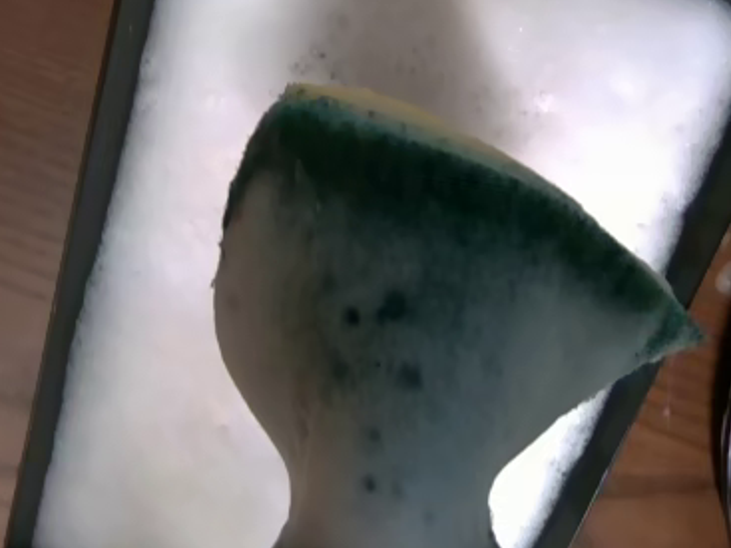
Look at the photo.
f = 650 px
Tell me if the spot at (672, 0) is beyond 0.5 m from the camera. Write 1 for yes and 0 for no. 0
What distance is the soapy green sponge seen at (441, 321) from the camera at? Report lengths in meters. 0.072 m
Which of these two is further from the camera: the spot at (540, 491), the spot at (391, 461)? the spot at (540, 491)
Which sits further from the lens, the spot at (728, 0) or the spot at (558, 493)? the spot at (558, 493)
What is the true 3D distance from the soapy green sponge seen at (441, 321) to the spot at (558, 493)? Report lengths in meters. 0.189 m
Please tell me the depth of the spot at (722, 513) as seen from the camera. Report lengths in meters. 0.279 m
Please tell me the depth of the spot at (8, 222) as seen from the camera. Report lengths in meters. 0.221 m
